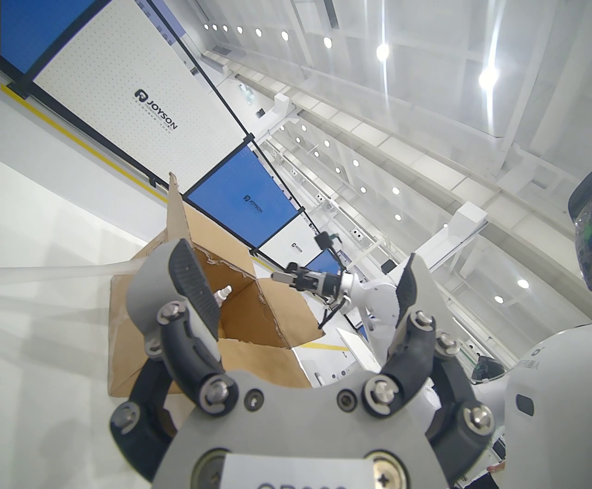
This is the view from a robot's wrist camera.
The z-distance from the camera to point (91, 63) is 149 cm.
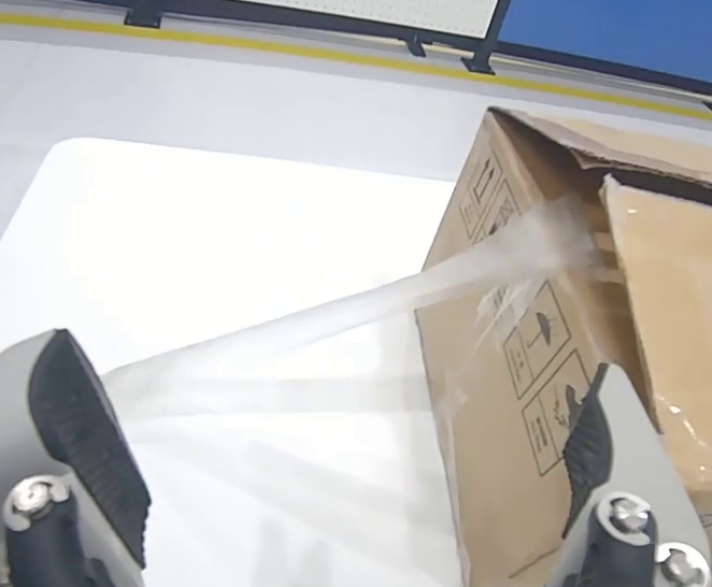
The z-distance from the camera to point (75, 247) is 39 cm.
